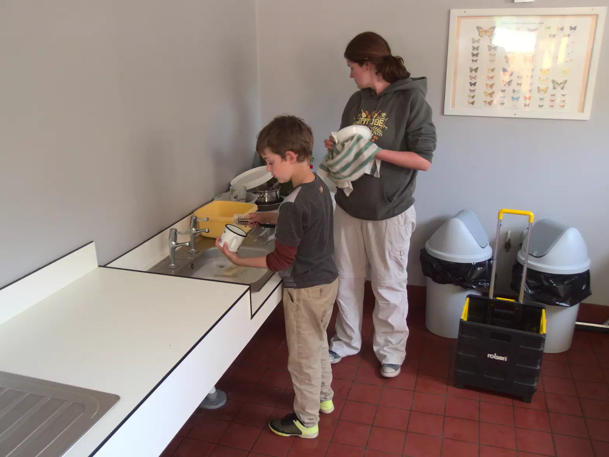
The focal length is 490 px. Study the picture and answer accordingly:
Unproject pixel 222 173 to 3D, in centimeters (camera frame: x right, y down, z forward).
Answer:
(-43, -29, 255)

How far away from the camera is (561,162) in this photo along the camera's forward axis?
2538 millimetres

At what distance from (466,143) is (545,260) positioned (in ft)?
2.40

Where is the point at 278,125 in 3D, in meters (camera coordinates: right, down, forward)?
(-0.09, -0.34, 1.62)

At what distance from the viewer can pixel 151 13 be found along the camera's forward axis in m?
1.86

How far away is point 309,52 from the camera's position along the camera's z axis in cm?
275

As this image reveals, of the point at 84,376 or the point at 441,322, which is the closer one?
the point at 84,376

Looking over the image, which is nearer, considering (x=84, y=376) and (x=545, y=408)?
(x=84, y=376)

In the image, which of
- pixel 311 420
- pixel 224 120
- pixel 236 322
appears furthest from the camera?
pixel 224 120

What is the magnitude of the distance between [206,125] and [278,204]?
551mm

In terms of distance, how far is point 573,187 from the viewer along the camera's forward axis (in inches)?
101

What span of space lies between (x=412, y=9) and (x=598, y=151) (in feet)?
3.91

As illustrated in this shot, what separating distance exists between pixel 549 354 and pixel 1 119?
261 cm

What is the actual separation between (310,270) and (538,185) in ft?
5.02

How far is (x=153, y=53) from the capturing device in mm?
1896

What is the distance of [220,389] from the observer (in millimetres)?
2274

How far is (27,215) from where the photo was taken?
4.59ft

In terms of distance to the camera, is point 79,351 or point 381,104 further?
point 381,104

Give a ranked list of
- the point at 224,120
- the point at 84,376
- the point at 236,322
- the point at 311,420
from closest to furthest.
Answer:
the point at 84,376 → the point at 236,322 → the point at 311,420 → the point at 224,120

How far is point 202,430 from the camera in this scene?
2.04 metres

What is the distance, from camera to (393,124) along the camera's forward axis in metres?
2.10

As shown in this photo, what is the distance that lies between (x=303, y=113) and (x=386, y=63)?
883 millimetres

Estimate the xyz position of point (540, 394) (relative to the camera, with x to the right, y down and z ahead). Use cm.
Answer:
(108, 76, 224)
